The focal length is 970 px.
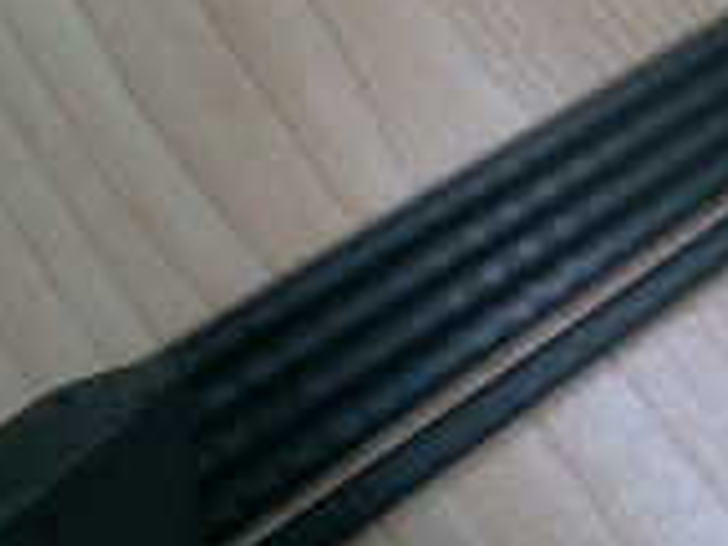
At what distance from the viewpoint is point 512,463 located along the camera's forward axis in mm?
101

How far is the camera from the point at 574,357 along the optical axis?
4.04 inches

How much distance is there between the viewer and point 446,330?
10.6cm

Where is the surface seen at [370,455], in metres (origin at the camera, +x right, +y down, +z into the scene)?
(0.001, 0.019, 0.104)

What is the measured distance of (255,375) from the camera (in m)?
0.107

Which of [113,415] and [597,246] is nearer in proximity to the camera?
[113,415]

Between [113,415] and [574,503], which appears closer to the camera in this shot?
[113,415]

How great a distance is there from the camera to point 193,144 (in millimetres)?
125

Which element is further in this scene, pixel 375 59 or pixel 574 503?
pixel 375 59

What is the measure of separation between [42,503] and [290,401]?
0.040 metres

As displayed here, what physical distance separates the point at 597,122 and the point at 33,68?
71 mm

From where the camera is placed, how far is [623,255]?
106 millimetres

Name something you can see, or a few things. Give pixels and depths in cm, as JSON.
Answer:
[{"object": "rods", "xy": [588, 228], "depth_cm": 10.8}]

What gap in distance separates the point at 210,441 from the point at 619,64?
2.60 inches

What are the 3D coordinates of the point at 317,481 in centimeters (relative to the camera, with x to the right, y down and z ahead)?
(-0.5, 2.2, 10.4)

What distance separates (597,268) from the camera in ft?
0.346

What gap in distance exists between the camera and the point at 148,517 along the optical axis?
7.9 centimetres
